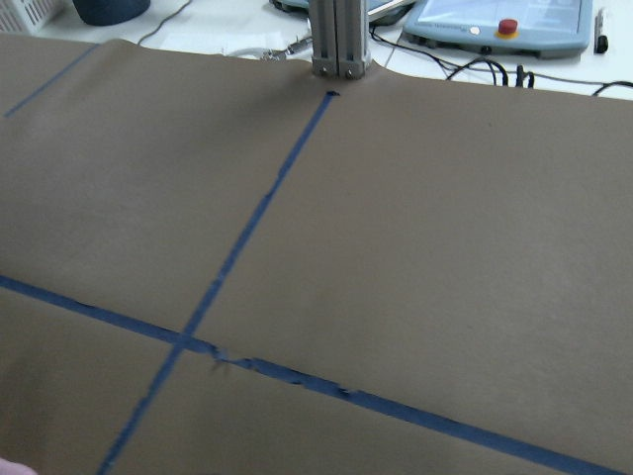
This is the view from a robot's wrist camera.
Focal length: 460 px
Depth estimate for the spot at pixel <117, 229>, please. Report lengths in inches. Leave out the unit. 17.2
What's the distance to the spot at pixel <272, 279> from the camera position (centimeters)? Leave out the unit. 38.1
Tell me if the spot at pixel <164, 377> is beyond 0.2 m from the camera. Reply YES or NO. YES
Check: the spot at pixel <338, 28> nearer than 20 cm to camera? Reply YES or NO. NO
